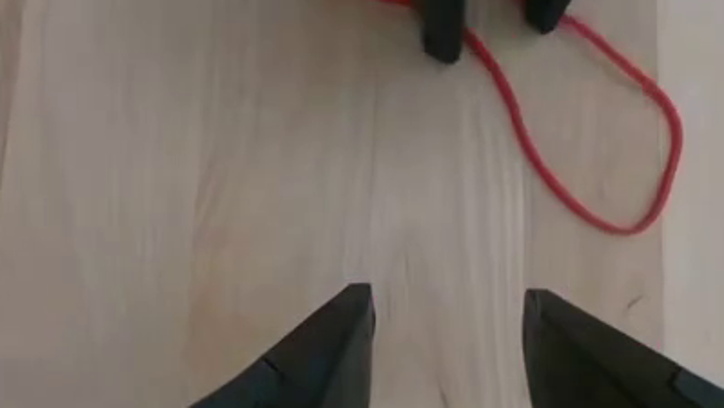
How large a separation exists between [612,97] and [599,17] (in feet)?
0.088

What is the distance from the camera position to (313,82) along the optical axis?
0.166 metres

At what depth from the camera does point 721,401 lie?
0.208ft

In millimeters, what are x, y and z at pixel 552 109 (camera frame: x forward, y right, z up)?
(178, 59, 29)

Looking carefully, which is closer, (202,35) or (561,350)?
(561,350)

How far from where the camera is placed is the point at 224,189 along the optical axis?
15.8cm

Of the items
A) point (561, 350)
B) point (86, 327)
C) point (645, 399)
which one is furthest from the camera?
point (86, 327)

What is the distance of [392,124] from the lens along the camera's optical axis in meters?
0.169

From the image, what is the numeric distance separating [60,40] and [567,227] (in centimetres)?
14.9

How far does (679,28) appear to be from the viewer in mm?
190

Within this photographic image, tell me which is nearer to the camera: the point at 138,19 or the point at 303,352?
the point at 303,352

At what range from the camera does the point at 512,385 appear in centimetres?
16.5

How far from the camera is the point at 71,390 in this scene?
0.146 m

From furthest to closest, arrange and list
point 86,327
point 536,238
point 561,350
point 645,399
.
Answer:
point 536,238, point 86,327, point 561,350, point 645,399

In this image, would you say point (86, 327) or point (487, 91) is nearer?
point (86, 327)

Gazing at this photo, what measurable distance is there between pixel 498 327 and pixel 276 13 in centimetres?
10.9

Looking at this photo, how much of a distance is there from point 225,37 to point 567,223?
11.2 centimetres

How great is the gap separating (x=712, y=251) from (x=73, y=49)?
0.644 feet

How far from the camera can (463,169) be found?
17.0cm

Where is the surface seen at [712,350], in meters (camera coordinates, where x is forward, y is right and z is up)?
(0.177, 0.110, -0.046)

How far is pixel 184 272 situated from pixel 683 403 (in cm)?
12.2

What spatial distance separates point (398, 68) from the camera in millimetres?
171

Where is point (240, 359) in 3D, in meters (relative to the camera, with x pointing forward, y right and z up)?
(0.153, -0.031, -0.040)
